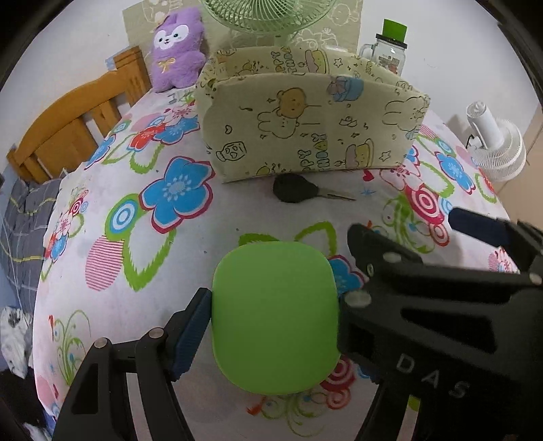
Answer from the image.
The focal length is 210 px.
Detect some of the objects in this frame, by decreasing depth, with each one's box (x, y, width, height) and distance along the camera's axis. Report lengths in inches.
black key: [273, 173, 46, 30]; 7.0 in
fabric storage box: [195, 47, 235, 134]; 4.8 in

